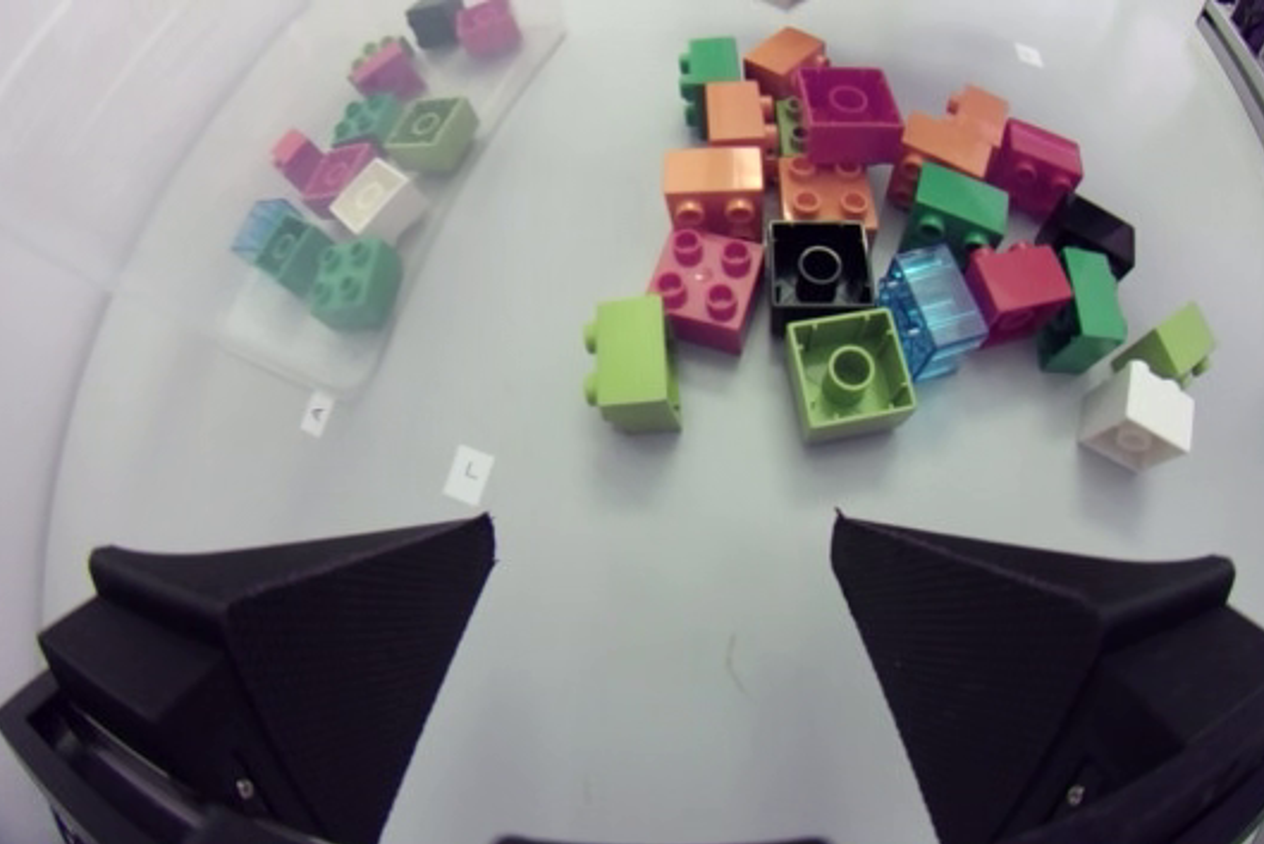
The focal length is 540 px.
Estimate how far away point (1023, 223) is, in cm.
17.2
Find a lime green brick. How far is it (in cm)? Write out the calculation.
Pixel: (632, 383)
Edge pixels: (595, 370), (671, 361)
Size in the image = √((671 - 595)² + (370 - 361)²) = 77 px
Physical size ≈ 2.1 cm
Depth = focal length × physical size / size in the image = 540 × 2.1 / 77 = 14.7 cm
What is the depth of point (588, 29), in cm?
24.9
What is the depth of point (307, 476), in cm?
18.9
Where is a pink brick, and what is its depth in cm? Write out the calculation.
Pixel: (708, 273)
Edge pixels: (654, 275), (753, 300)
Size in the image = √((753 - 654)² + (300 - 275)²) = 102 px
Physical size ≈ 3.1 cm
Depth = focal length × physical size / size in the image = 540 × 3.1 / 102 = 16.4 cm
